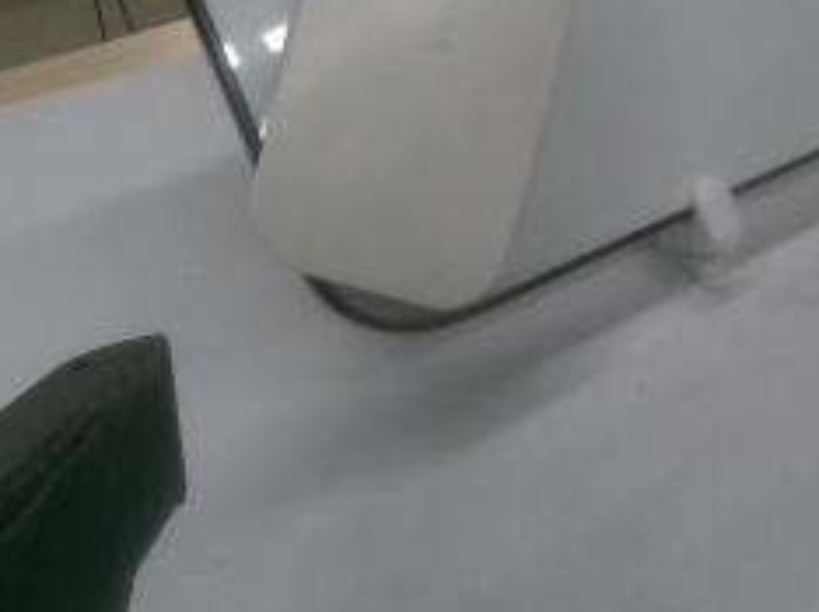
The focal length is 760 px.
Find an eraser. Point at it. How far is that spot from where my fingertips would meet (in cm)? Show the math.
Where the fingertips would meet: at (509, 369), depth ≈ 11.4 cm
Eraser: at (432, 92), depth ≈ 17.3 cm
Ahead = object depth − fingertip depth = 17.3 − 11.4 = 5.9 cm
Right of the fingertips ≈ -1.2 cm
Down from the fingertips ≈ -5.9 cm
Total distance = √(ahead² + right² + down²) = √(5.9² + (-1.2)² + (-5.9)²) = 8.4 cm
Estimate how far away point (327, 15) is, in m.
0.170
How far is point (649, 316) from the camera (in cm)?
23.5
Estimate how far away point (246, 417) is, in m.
0.219
